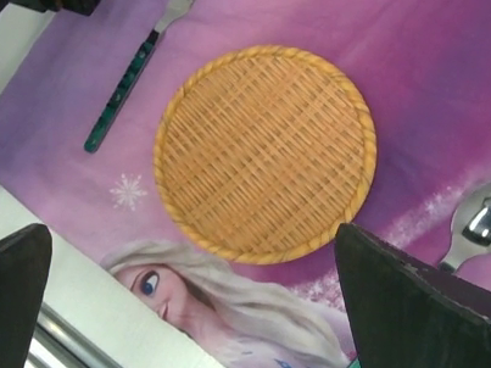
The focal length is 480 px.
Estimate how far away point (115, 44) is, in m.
0.46
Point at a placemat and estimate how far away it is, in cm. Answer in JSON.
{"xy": [267, 144], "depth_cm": 39.3}
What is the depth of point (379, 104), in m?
0.38
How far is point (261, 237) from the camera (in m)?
0.37
